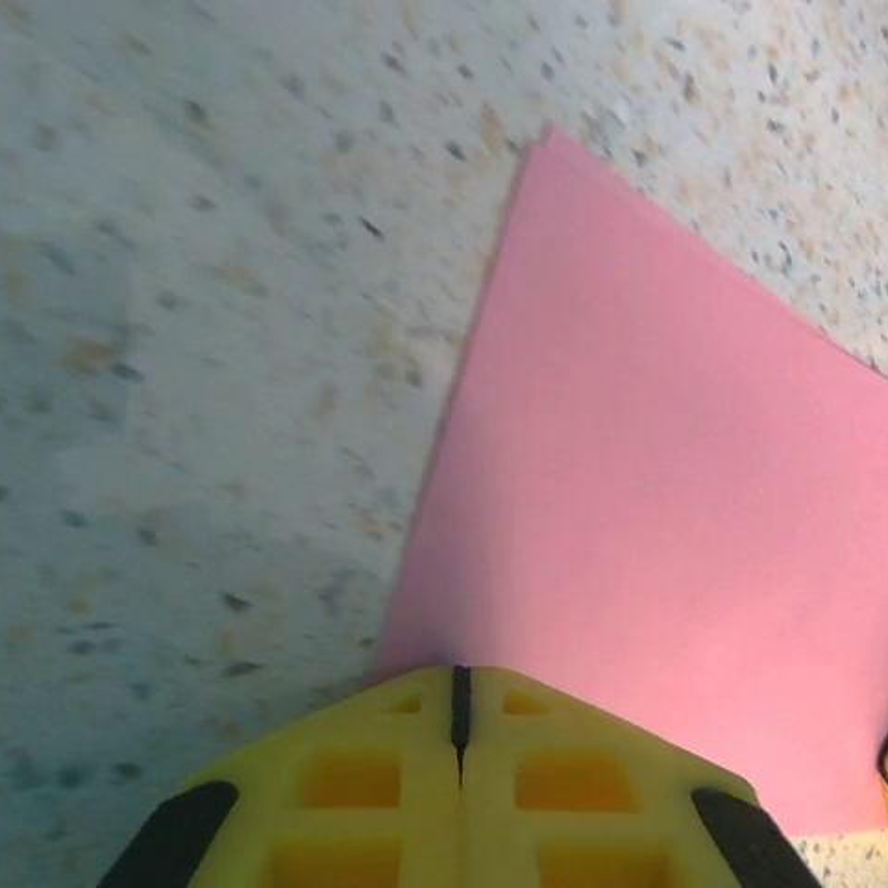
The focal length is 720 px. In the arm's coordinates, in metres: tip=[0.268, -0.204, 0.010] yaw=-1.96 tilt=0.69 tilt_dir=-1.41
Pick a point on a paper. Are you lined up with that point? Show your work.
Paper: pixel (687, 518)
Going straight down, the gripper lands at: (450, 699)
Error right in the picture ≈ 0.045 m
Error up in the picture ≈ 0.019 m
Picture right, in the arm's axes = (cos(yaw), sin(yaw)) = (cos(-1.96), sin(-1.96)) = (-0.379, -0.925)
Picture up, in the arm's axes = (-sin(yaw), cos(yaw)) = (0.925, -0.379)
Move = error right * picture right + error up * picture up = 0.045 * (-0.379, -0.925) + 0.019 * (0.925, -0.379) = (0.001, -0.049) m
Goal = tip + move = (0.268, -0.204) + (0.001, -0.049) = (0.269, -0.253) m
Distance to move = sqrt(0.001^2 + (-0.049)^2) = 0.049 m
Lined up (within 0.02 m)? 0.049 >= 0.02, so no
